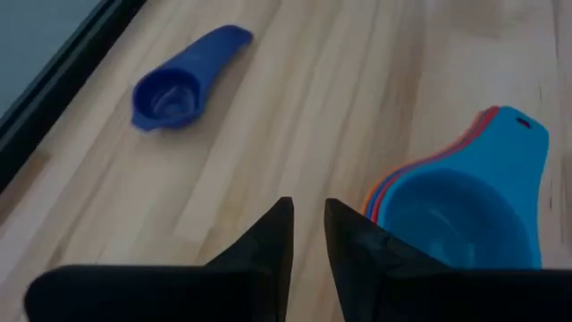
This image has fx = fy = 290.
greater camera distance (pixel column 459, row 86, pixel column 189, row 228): pixel column 459, row 86
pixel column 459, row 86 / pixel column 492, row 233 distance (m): 0.14
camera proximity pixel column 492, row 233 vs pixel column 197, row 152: pixel column 492, row 233
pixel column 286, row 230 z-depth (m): 0.08
